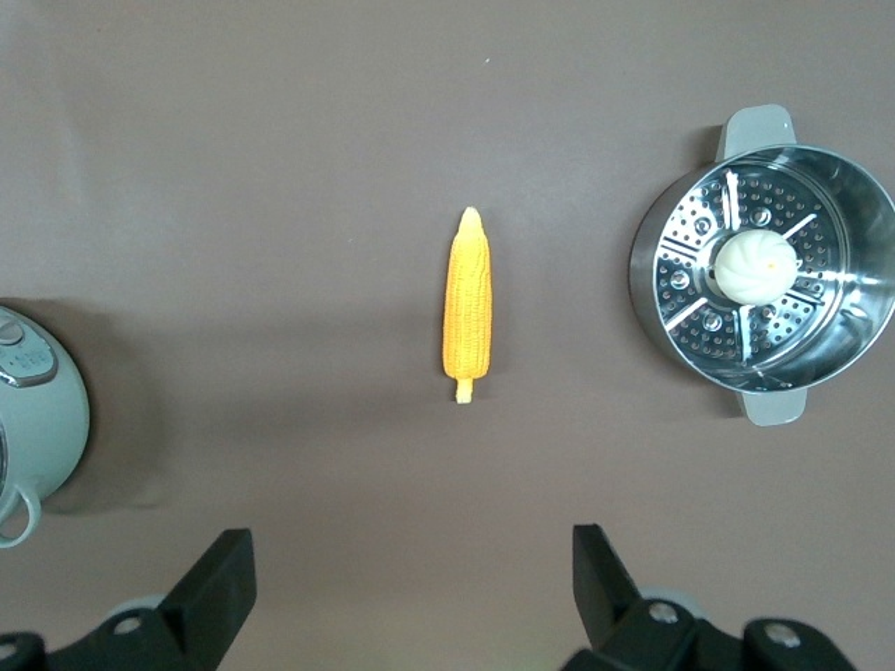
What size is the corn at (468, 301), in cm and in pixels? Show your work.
Physical size: about 20.9 cm
Opposite edges: (464, 403), (472, 207)
Size in pixels = sqrt((472 - 464)^2 + (403 - 207)^2) = 196 px
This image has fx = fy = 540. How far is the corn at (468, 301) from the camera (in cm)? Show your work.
Distance from the camera = focal length * physical size / size in pixels = 540 * 20.9 / 196 = 57.6 cm
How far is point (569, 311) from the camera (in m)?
0.60
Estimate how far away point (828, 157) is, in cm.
49.9
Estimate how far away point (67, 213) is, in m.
0.59
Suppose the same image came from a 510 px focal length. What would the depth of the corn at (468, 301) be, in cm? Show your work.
Distance from the camera = focal length * physical size / size in pixels = 510 * 20.9 / 196 = 54.4 cm
